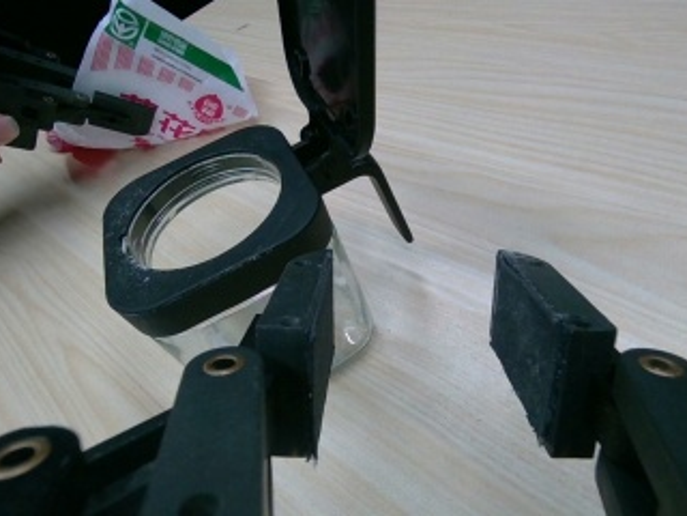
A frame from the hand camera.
Distance of the spot at pixel x=484, y=198 from the lens? I need it in m. Round it. Return JSON.

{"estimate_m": 0.24}

What depth would a depth sensor at the camera report for the spot at pixel x=170, y=33? I need it in m. Round it. Return JSON.

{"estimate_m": 0.32}

What is the depth value of the spot at pixel x=110, y=46? I need it in m. Round it. Return JSON.

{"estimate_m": 0.31}

Check: the spot at pixel x=56, y=319 nearer than 0.2 meters to camera? Return JSON.

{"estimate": false}

